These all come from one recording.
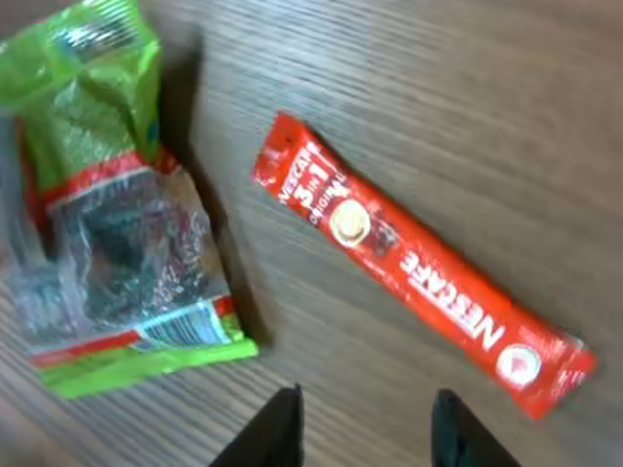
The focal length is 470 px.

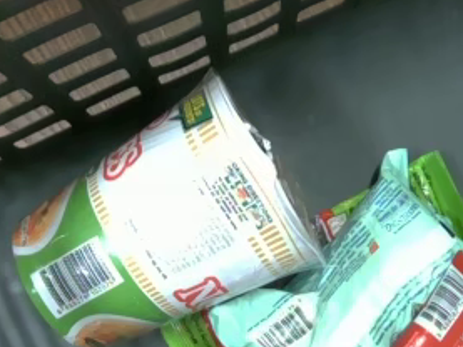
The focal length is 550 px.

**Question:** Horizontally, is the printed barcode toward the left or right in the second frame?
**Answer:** left

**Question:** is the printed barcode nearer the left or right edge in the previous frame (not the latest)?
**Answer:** left

